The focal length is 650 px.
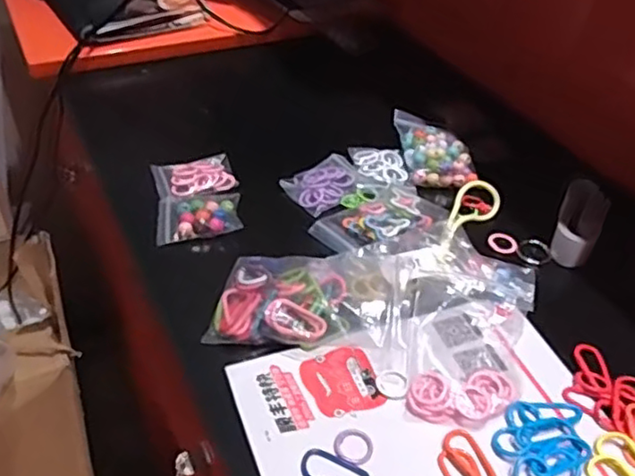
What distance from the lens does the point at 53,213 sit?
86.8cm

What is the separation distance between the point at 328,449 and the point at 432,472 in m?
0.068

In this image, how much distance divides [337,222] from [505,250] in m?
0.154

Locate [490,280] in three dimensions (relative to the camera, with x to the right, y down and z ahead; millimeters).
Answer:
(137, 34, 510)

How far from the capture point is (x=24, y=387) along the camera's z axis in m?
0.732

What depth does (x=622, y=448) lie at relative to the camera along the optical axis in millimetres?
432

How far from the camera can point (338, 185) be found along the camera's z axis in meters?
0.632

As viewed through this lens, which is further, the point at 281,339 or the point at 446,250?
the point at 446,250

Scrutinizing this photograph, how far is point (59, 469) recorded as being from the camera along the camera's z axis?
2.583ft

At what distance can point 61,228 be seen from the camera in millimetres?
891

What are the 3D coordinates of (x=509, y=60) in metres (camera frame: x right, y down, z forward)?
(0.229, -0.212, 0.770)

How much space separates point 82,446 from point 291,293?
464 millimetres

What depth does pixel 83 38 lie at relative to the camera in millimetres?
765

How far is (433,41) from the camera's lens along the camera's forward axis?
0.858 metres

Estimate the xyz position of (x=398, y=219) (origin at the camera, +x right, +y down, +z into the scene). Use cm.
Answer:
(7.3, -1.7, 58.1)

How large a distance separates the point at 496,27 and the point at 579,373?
1.524 ft

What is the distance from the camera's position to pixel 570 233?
0.563 meters

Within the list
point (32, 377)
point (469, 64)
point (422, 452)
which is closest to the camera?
point (422, 452)

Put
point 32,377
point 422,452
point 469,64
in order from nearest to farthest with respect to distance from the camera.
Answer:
point 422,452, point 32,377, point 469,64

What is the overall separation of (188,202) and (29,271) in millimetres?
284

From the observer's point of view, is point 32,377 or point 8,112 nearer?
point 32,377

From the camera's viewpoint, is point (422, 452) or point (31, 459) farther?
point (31, 459)

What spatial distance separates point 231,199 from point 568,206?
31.3cm
